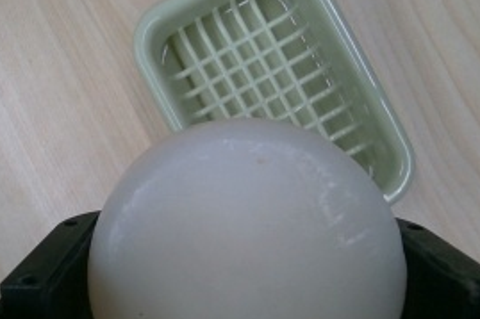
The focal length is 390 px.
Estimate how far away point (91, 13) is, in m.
0.193
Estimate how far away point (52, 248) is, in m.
0.079
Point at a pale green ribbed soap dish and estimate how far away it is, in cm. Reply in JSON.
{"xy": [247, 54], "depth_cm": 17.9}
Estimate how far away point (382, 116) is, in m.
0.162
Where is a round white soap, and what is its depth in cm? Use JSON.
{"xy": [247, 266], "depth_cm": 7.0}
